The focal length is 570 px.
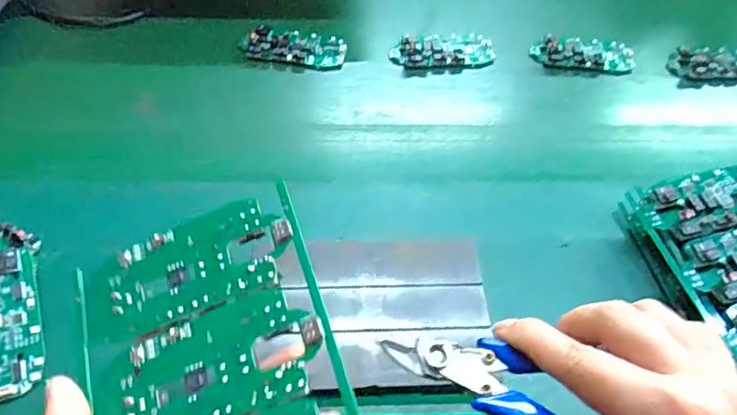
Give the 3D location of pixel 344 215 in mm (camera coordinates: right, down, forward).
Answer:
(-17, 6, 396)

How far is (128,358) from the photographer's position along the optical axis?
238mm

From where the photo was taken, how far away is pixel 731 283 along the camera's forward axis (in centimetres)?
34.9

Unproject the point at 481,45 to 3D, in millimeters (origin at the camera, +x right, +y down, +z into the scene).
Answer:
(107, -153, 537)

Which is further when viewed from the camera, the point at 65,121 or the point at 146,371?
the point at 65,121

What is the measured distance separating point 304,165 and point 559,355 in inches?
10.15

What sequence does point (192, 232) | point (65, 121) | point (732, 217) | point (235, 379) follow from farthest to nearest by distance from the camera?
point (65, 121)
point (732, 217)
point (192, 232)
point (235, 379)

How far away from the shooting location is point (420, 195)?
1.398 feet

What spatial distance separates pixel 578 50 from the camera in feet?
1.76

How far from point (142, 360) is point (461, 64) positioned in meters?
0.39

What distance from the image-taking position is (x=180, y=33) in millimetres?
537

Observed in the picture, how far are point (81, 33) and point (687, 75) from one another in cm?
56.3

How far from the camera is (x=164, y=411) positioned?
0.739 ft

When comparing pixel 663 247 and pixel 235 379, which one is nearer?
pixel 235 379

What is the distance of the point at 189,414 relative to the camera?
22.2 cm

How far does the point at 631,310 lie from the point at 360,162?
0.25 m

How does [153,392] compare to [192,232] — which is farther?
[192,232]

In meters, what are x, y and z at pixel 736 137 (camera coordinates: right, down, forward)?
(0.305, -0.057, 0.469)

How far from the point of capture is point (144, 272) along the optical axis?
0.26 meters

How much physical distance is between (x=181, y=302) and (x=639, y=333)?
0.620 ft

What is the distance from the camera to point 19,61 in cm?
46.6

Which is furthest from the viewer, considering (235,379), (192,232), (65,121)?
(65,121)

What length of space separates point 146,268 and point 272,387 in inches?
3.37
